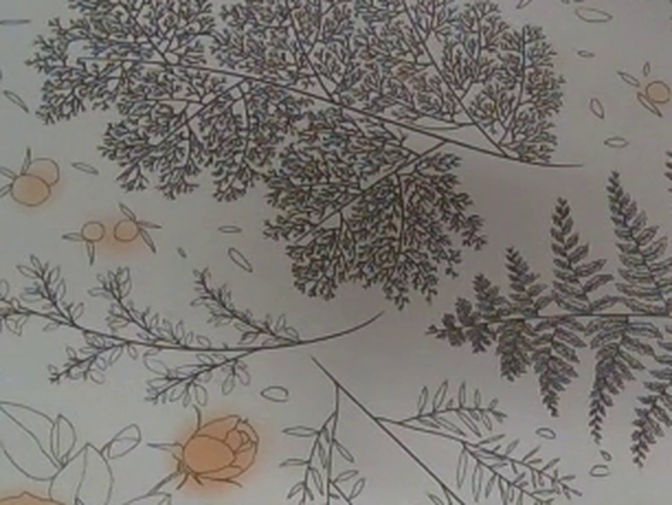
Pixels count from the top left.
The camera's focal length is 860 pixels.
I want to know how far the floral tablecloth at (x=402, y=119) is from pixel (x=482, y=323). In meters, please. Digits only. 0.066
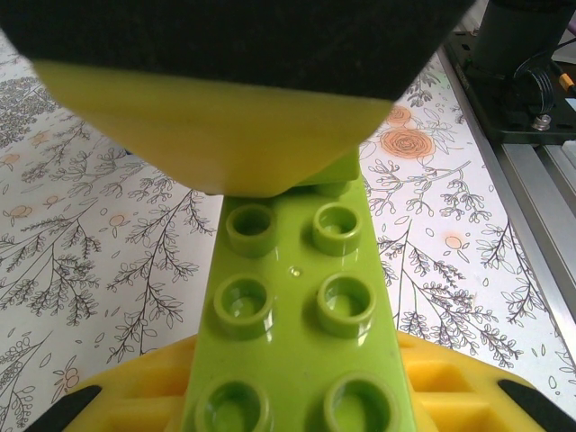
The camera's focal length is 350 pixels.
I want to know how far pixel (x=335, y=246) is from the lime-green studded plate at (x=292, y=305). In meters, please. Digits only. 0.013
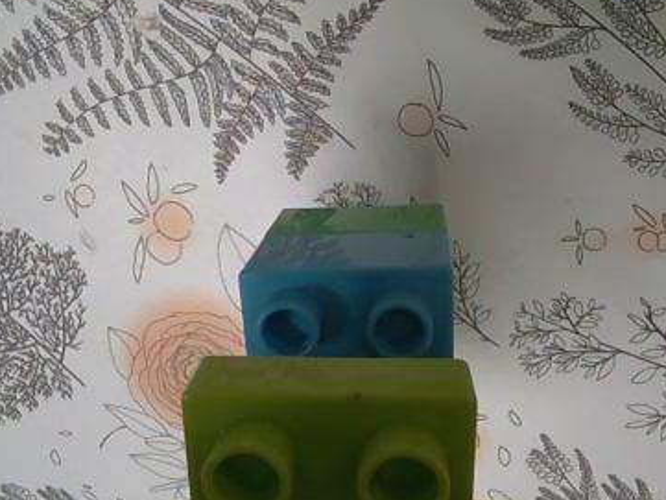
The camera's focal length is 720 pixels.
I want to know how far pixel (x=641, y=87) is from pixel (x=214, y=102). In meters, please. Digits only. 0.099
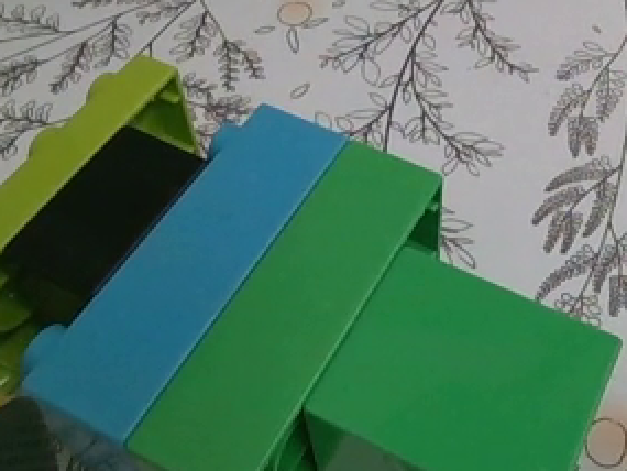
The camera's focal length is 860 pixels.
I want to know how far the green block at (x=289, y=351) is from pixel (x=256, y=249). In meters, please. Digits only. 0.018
